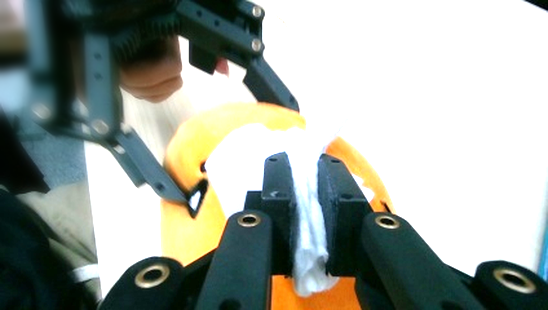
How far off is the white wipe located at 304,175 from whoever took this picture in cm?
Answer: 9.4 centimeters
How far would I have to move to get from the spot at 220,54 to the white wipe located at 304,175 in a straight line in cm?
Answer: 10.4 centimeters
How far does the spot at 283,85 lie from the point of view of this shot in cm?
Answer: 15.8 centimeters
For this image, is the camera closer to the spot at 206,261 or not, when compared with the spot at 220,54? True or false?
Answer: True
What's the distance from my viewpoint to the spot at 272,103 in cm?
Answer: 16.1 centimeters
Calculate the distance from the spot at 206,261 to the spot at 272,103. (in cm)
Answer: 11.1 centimeters
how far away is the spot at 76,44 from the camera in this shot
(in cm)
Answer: 13.6 centimeters
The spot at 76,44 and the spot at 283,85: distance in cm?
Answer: 10.5 centimeters
